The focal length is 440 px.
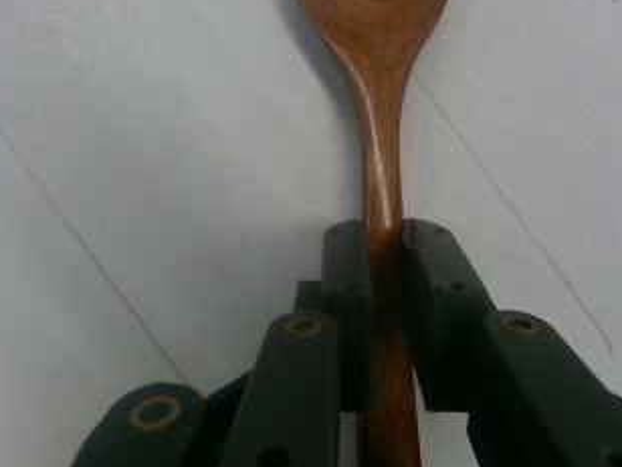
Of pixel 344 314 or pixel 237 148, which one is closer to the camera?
pixel 344 314

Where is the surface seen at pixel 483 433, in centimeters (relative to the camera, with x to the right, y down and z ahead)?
(2.8, 3.2, 6.8)

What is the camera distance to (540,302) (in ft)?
0.374

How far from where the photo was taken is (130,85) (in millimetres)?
115

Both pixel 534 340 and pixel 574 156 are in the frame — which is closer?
pixel 534 340

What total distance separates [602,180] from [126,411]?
0.122 m

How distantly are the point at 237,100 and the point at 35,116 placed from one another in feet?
0.168

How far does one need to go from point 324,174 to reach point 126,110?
53 millimetres

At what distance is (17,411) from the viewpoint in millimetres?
118

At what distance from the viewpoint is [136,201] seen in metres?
0.116

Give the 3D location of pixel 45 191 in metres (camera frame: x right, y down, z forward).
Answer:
(-0.067, -0.011, 0.117)

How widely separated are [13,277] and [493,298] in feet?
0.410

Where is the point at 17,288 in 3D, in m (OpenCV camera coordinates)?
(-0.075, 0.014, 0.117)

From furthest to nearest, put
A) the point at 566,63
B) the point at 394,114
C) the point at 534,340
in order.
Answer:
1. the point at 566,63
2. the point at 394,114
3. the point at 534,340

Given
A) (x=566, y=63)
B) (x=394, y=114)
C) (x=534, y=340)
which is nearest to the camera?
(x=534, y=340)

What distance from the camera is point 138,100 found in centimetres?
11.5

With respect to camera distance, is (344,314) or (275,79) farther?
(275,79)

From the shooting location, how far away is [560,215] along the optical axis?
0.371ft

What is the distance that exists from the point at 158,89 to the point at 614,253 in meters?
0.129

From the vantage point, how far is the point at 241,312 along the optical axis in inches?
4.53

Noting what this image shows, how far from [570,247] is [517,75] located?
1.90 inches

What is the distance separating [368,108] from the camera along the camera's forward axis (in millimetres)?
89

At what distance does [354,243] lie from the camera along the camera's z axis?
0.283 feet
